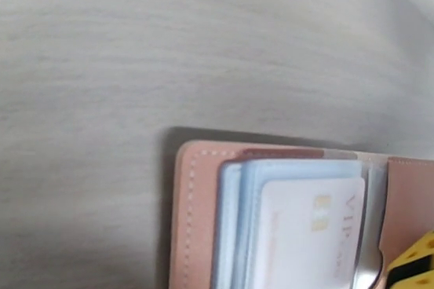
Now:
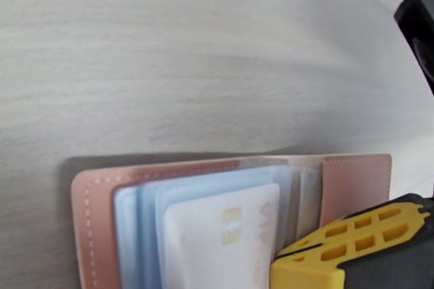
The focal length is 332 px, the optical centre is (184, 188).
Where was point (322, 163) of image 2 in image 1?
[388, 163]
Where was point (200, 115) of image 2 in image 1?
[298, 104]
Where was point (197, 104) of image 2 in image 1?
[296, 93]
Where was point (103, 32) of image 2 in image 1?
[220, 11]
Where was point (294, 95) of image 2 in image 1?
[367, 97]
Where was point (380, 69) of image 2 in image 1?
[428, 81]
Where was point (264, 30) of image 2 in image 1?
[346, 33]
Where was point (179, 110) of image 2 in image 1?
[282, 96]
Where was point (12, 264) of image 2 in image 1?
[114, 235]
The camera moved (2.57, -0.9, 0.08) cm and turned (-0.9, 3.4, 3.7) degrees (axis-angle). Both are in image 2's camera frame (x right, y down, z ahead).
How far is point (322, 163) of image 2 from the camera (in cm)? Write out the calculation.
In image 1: (388, 163)
Lens distortion: too large to triangulate
Estimated depth ~ 13.2 cm
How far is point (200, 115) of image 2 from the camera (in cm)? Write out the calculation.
In image 1: (298, 104)
Lens distortion: too large to triangulate
Estimated depth ~ 10.7 cm
